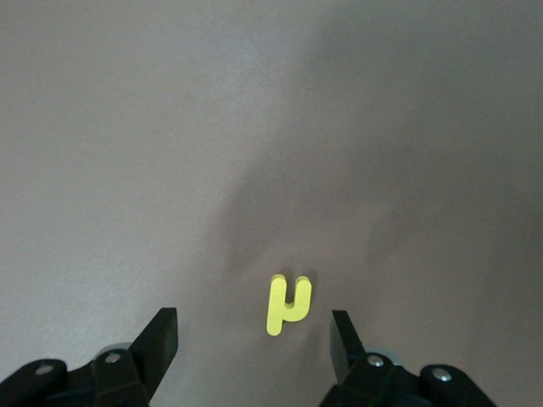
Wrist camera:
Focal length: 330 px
> From the viewpoint of this shot, is the point at 227,34 under 36 centimeters away? Answer yes or no.
Yes
> Guess how far the point at 453,51 is from the lens.
Around 18.7 centimeters
> Tell me the distance between the camera and the point at 9,267.
Around 18.5 centimeters
> How much is the distance from the point at 9,267 to the point at 161,346?
Around 11.7 centimeters
> Camera-wise, the point at 323,148 or the point at 161,346, which is closer?
The point at 161,346
